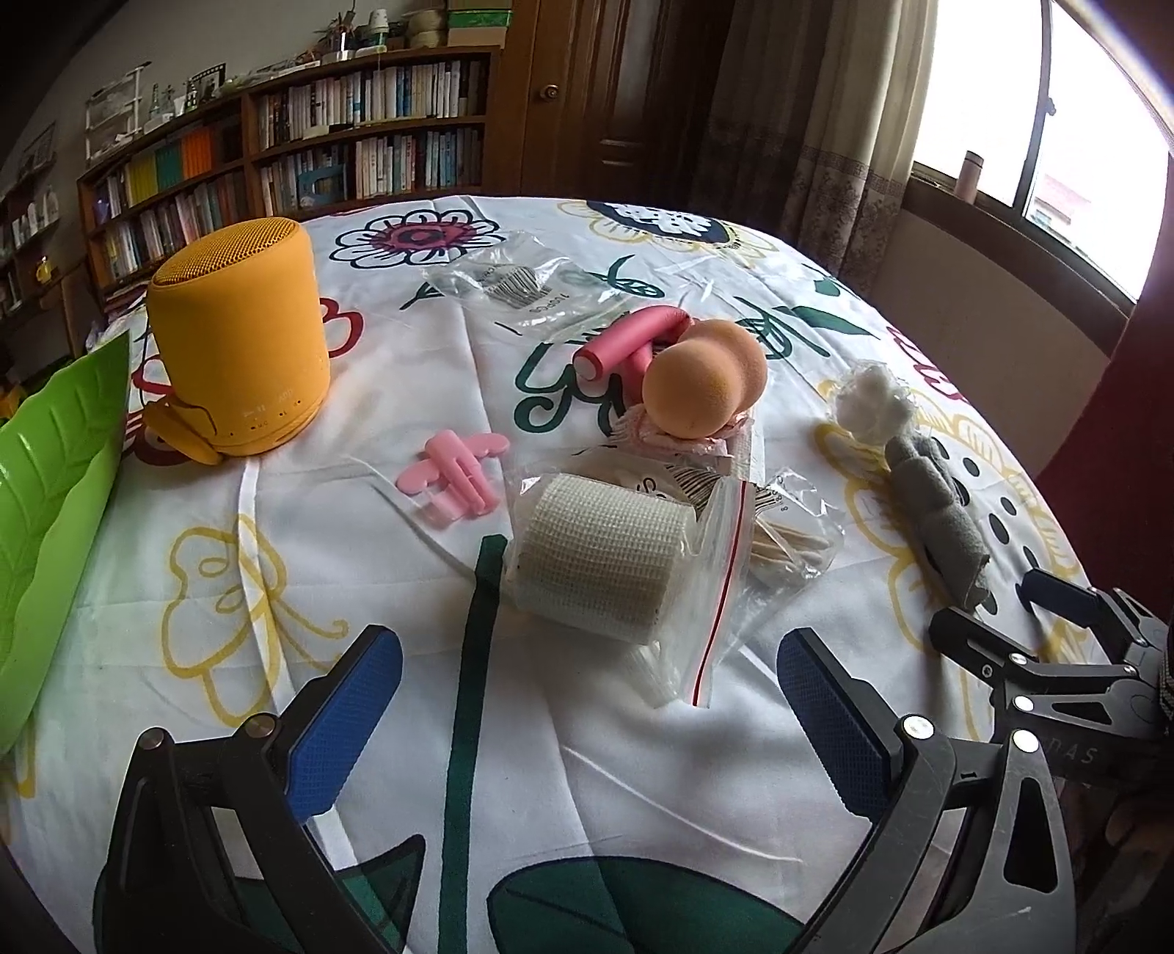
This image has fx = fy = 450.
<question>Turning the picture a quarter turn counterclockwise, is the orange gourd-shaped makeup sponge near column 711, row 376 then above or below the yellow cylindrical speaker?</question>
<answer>Above</answer>
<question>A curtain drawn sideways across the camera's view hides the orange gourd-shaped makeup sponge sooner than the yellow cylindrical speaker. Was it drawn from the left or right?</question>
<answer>Right</answer>
